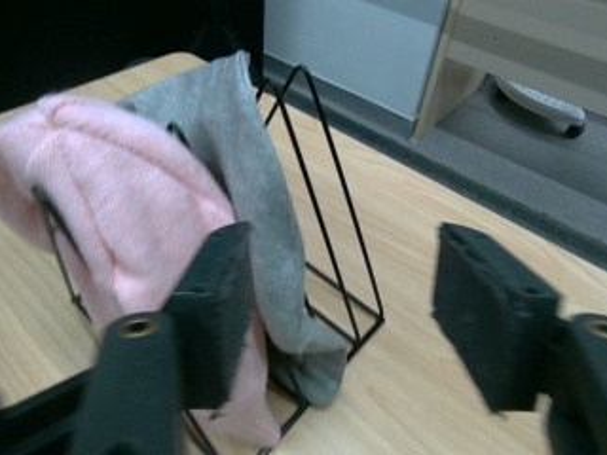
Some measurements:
Q1. Which is closest to the camera between the point at column 505, row 338 and the point at column 448, row 207?
A1. point at column 505, row 338

Q2. Which is closest to the camera between the point at column 442, row 42 and the point at column 511, row 133?
A2. point at column 442, row 42

Q3. Which is closest to the camera between the point at column 429, row 162 and the point at column 497, row 40?
A3. point at column 497, row 40

